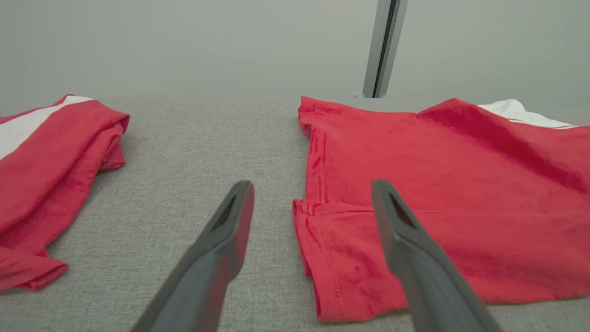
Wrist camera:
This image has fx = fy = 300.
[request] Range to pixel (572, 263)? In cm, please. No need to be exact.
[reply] Around 18 cm.
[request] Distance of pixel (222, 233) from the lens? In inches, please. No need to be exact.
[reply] 3 in from the camera.
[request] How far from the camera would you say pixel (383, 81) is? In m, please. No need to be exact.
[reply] The camera is 0.77 m from pixel (383, 81).
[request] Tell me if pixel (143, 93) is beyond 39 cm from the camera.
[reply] yes
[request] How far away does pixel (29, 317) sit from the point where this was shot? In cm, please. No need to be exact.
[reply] Around 17 cm.
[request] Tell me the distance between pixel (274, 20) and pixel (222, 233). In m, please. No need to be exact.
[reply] Just about 0.69 m.
